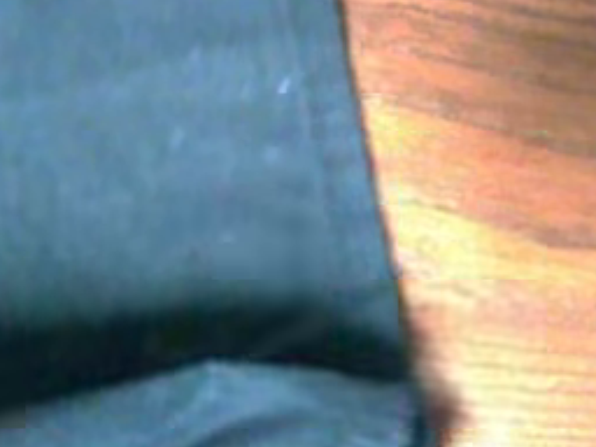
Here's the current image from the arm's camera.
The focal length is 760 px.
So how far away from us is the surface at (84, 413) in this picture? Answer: 0.216 m
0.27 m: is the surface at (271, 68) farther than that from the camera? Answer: nope
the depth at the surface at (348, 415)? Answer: 0.207 m
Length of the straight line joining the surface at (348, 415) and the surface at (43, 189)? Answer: 0.106 m
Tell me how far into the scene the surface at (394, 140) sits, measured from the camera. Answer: 0.210 m
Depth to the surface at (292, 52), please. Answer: 0.215 m
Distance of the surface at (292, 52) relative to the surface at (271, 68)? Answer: 0.007 m
